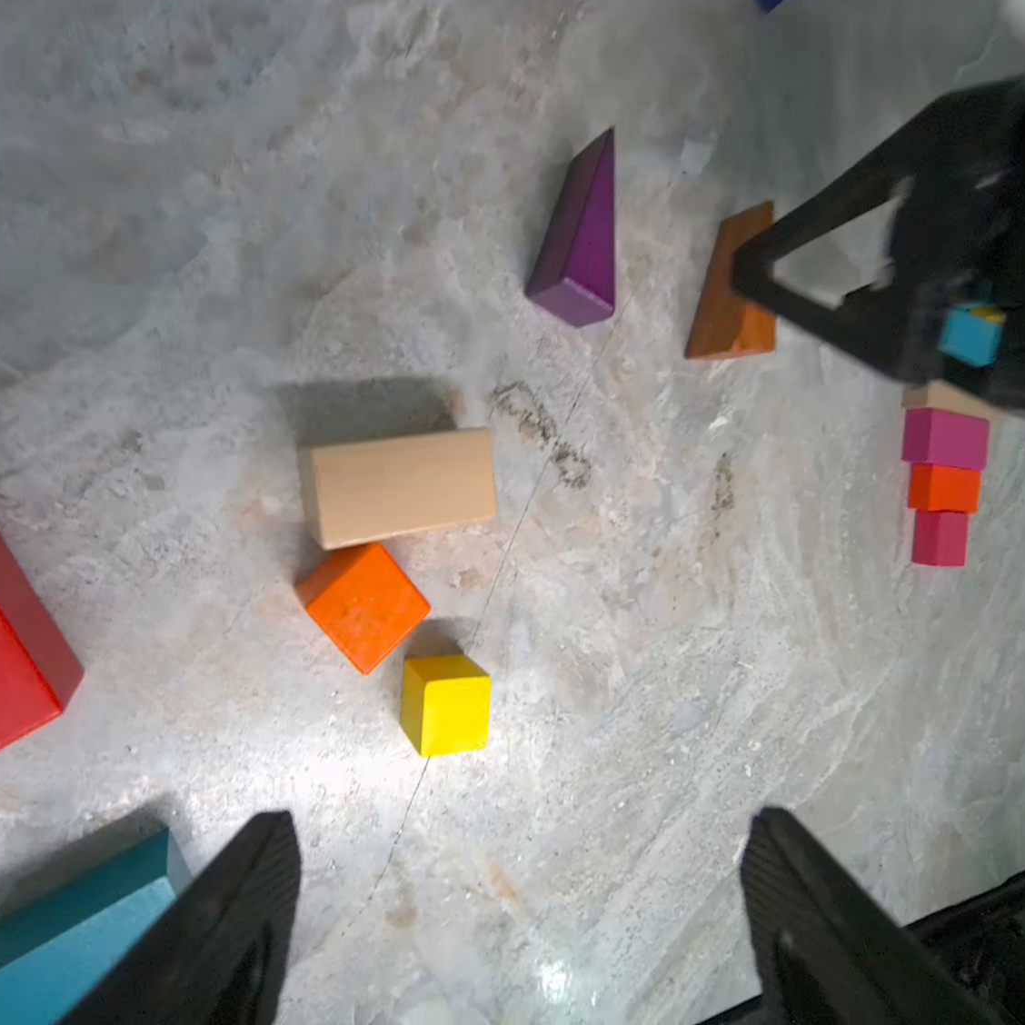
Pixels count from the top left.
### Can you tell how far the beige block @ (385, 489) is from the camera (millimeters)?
It's roughly 189 millimeters from the lens.

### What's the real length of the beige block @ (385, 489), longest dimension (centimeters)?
Maybe 6 centimeters.

